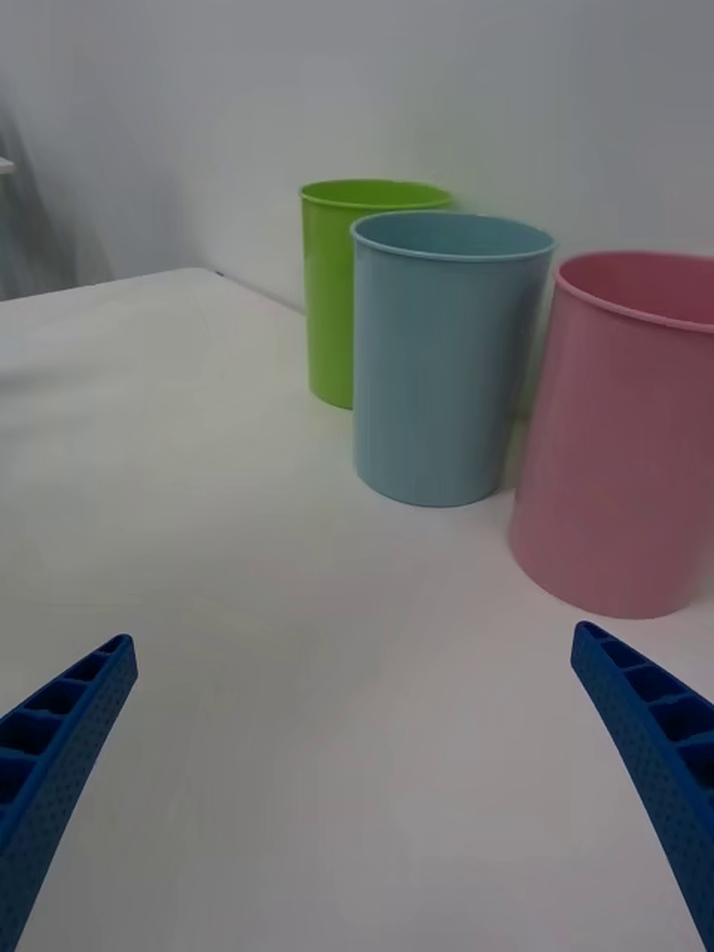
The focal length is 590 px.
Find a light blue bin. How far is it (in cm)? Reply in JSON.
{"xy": [444, 365], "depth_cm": 45.6}
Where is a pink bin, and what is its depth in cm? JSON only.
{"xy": [626, 448], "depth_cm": 35.7}
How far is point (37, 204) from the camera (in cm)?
179.0
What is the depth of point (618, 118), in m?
0.489
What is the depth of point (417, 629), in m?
0.419
